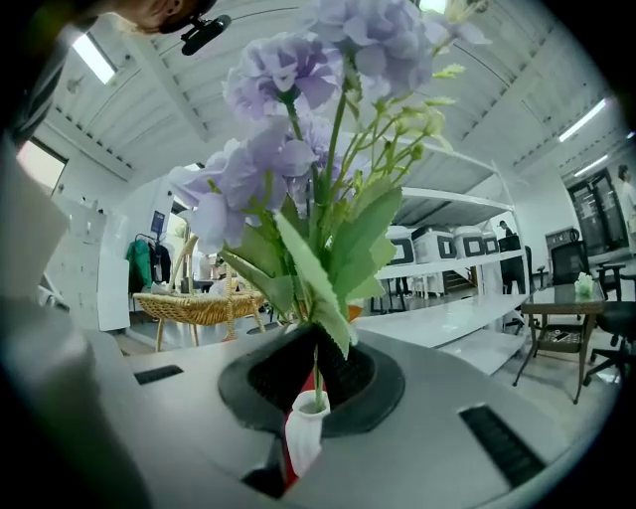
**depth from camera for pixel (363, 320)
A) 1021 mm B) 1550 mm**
A) 1021 mm

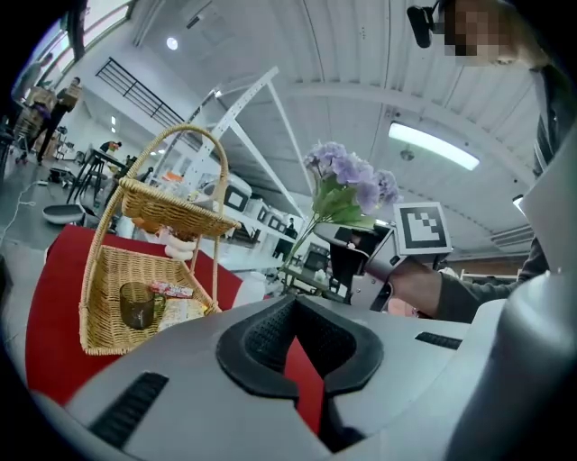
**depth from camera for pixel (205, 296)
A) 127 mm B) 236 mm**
B) 236 mm

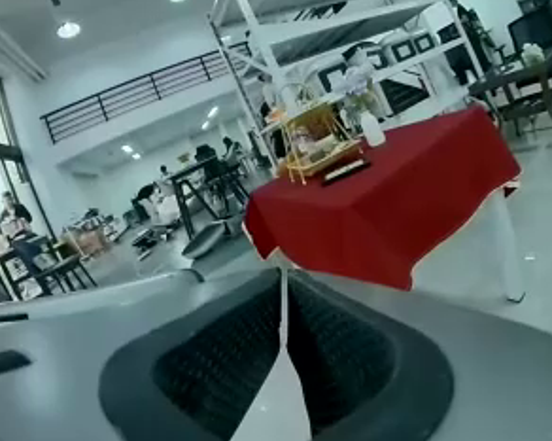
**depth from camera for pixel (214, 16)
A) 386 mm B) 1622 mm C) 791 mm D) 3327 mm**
B) 1622 mm

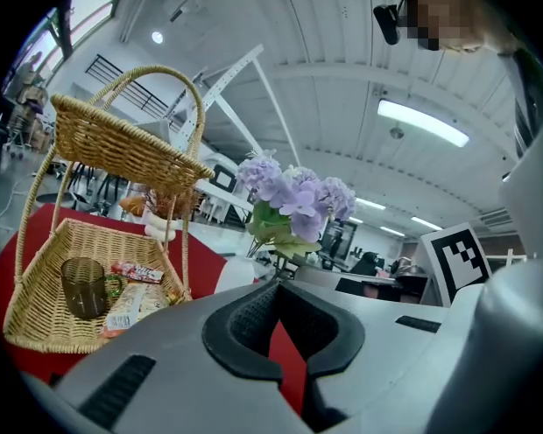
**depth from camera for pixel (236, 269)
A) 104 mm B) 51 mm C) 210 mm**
C) 210 mm

